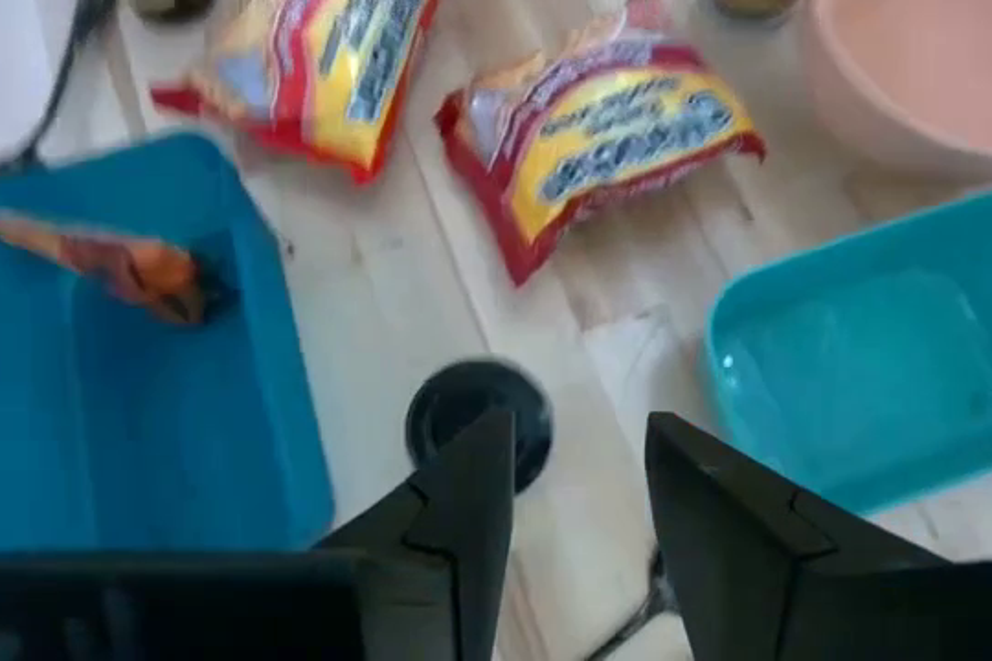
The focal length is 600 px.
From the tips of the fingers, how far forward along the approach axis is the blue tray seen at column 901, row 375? 0.156 m
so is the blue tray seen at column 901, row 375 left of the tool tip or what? No
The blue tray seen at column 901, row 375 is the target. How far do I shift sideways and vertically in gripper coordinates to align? Right 0.163 m / down 0.060 m
